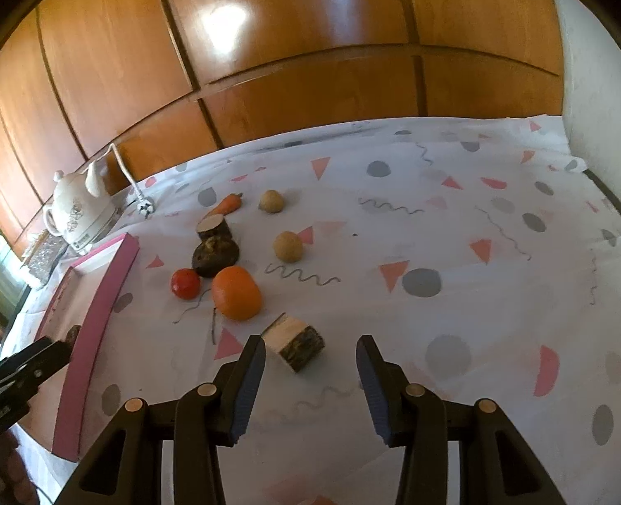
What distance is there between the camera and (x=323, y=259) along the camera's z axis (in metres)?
0.212

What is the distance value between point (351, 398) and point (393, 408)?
6.8cm

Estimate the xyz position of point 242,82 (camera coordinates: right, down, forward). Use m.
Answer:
(-0.115, -0.296, 0.357)

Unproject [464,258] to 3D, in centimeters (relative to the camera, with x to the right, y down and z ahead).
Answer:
(12.3, 0.2, 17.8)

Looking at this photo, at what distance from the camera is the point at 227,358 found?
0.522 ft

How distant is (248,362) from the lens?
0.088m

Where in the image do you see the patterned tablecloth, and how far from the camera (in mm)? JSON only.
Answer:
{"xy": [481, 298], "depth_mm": 149}

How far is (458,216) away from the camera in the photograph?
214 mm

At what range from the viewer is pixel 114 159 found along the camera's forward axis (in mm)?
432

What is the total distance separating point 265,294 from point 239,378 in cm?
12.0

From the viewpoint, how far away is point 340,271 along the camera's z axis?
19.8cm

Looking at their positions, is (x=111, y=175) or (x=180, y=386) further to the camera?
(x=111, y=175)

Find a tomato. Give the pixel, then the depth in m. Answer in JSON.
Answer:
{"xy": [184, 284], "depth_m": 0.200}

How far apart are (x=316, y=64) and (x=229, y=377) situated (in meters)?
0.438

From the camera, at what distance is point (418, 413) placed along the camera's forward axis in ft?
0.196

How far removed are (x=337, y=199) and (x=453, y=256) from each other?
0.135 metres

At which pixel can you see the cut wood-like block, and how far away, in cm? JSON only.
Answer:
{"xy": [294, 343], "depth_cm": 13.1}

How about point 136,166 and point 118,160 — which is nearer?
point 118,160

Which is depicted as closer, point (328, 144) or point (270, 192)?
point (270, 192)

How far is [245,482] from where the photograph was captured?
0.092m
